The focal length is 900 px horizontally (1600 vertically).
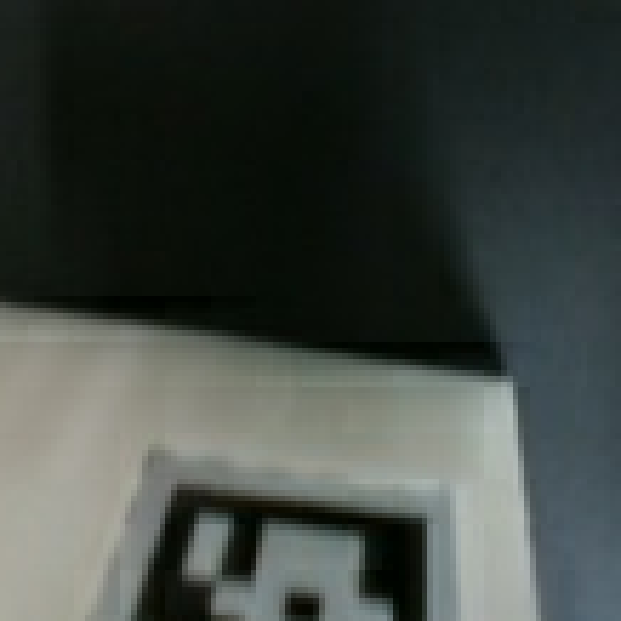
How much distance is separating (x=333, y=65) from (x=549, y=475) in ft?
0.100

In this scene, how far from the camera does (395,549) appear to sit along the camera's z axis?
6.9cm

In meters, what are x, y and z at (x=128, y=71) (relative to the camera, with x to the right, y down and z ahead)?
(-0.016, -0.012, 0.084)

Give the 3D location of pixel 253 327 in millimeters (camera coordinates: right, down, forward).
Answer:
(-5, 1, 87)

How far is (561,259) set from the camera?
0.082m

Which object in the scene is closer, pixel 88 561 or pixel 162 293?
pixel 88 561

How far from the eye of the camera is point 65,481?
7.2 cm

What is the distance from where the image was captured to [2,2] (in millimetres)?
84

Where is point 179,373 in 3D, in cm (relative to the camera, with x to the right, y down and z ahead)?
(-1.2, 0.3, 8.4)

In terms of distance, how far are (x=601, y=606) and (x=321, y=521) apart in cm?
3.3

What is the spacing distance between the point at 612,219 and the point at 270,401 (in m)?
0.033

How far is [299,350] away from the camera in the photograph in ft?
0.286

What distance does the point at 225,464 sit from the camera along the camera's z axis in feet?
0.247

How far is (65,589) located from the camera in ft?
0.210

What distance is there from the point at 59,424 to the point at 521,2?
44mm

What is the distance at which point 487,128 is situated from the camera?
0.080 m

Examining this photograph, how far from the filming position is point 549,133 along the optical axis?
0.079 metres
